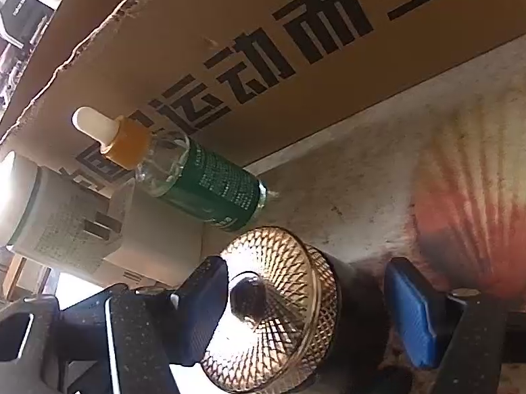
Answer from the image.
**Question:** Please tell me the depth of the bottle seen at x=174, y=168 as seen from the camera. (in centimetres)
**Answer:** 22.4 cm

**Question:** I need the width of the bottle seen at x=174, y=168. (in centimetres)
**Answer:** 3.3 cm

